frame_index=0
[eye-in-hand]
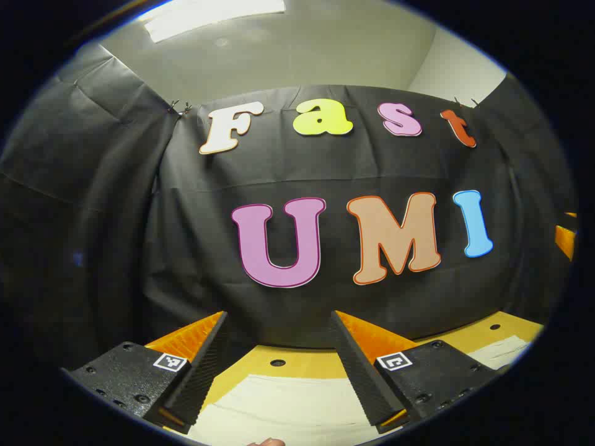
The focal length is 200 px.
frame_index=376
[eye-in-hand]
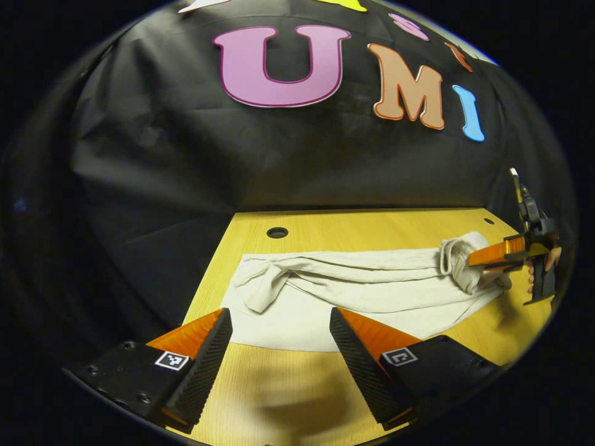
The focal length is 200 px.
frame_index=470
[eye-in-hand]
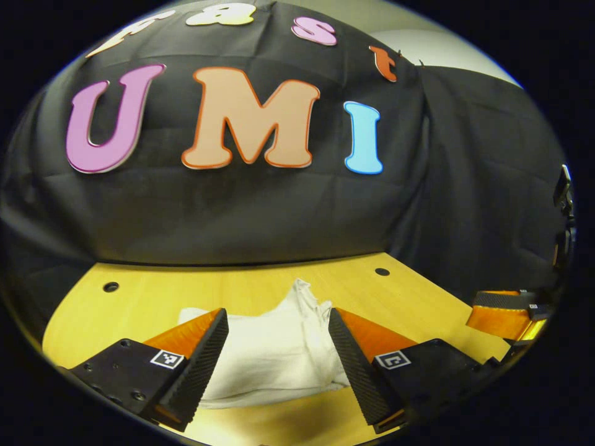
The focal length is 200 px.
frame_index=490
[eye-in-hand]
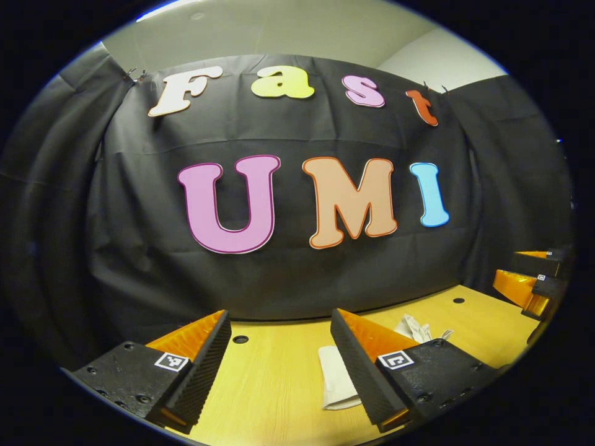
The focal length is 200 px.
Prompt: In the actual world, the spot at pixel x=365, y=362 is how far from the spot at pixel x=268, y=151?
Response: 24.6 inches

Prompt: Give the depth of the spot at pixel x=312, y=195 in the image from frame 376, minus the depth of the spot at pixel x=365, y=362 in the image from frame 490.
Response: 19.8 inches

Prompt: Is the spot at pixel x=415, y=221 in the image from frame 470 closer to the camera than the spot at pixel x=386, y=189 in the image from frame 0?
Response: No

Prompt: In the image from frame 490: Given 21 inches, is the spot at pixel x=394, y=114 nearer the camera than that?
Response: No

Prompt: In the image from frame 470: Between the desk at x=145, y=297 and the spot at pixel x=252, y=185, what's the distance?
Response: 17.0 inches

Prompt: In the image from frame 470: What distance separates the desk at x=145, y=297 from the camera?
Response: 13.8 inches

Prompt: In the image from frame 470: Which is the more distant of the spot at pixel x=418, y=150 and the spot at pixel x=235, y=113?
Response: The spot at pixel x=418, y=150

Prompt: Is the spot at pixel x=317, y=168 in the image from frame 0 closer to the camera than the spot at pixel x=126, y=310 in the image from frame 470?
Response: No

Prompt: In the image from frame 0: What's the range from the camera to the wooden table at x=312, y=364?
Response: 19.0 inches

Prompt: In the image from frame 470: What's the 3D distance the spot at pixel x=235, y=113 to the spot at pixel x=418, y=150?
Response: 31.9 inches

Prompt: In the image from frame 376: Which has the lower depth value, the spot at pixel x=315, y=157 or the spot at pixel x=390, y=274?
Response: The spot at pixel x=390, y=274

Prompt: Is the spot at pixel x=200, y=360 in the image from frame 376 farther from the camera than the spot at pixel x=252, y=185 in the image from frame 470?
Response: No

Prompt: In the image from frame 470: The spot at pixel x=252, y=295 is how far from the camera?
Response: 17.5 inches

